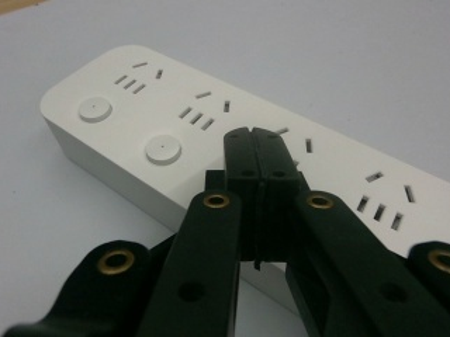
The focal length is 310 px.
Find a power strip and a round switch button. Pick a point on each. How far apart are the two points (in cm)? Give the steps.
Power strip: at (141, 115), depth ≈ 13.8 cm
Round switch button: at (96, 108), depth ≈ 13.8 cm
Gap across the image ≈ 2.1 cm
Depth gap = 13.8 − 13.8 = 0.0 cm
Total distance = √(gap across the image² + depth gap²) = √(2.1² + 0.0²) = 2.1 cm
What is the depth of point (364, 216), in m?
0.11
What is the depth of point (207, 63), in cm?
21.3
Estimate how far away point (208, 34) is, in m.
0.23
